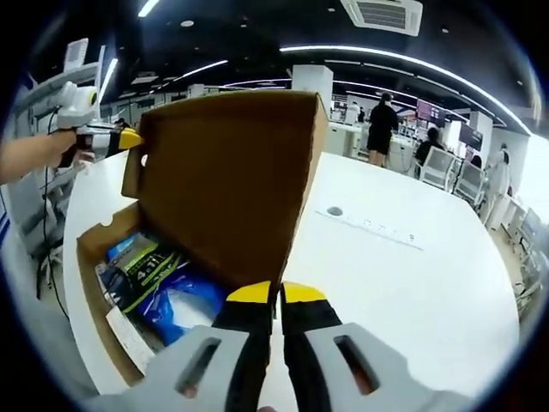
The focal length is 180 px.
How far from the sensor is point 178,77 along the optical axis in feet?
14.947

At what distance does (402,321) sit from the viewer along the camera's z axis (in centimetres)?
17.4

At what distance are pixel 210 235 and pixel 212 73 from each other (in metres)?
6.848

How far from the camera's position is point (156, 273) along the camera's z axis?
0.574 feet

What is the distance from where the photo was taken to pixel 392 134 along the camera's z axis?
2064mm

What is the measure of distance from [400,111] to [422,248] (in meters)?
6.708

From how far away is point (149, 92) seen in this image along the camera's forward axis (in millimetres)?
4430

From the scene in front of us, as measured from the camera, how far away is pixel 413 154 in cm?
213.8

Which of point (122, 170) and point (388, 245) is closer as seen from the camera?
point (388, 245)

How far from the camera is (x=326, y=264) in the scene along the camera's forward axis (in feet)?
0.942

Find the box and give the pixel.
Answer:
(94,249)

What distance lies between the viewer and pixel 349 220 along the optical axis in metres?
0.404

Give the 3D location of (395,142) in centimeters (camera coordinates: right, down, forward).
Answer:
(184.5, -92.4, 222.9)

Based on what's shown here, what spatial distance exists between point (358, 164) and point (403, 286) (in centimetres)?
70.5

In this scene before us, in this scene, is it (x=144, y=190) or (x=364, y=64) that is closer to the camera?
(x=144, y=190)

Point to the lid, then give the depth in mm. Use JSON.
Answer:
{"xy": [227, 184], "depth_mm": 163}

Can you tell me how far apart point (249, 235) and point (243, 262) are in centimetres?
2.5

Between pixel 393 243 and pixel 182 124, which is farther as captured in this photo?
pixel 393 243

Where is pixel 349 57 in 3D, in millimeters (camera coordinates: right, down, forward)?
(1977, -3852, 3339)
